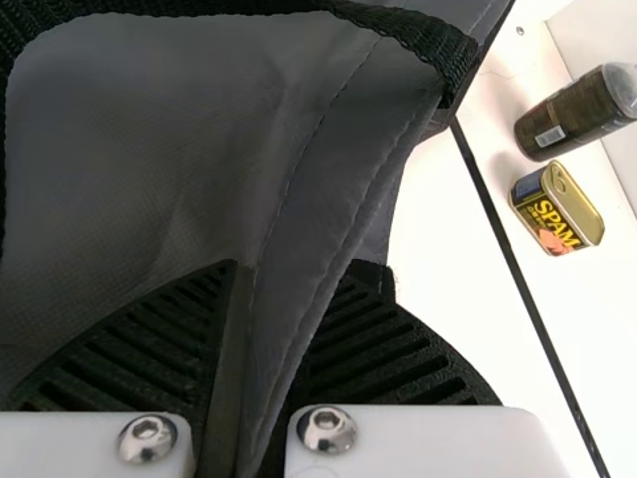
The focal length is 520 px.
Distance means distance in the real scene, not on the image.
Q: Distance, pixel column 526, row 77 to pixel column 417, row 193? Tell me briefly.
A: Roughly 294 millimeters in a straight line.
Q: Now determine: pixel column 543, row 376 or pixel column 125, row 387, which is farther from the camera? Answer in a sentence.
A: Pixel column 543, row 376 is more distant.
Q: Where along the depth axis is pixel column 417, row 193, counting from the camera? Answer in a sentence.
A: It's roughly 484 millimeters from the lens.
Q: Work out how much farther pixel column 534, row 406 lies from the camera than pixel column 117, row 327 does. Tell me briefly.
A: By about 393 millimeters.
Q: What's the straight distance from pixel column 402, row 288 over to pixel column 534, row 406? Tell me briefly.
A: 179 millimeters
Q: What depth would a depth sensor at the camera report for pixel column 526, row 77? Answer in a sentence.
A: It's 658 millimeters away.
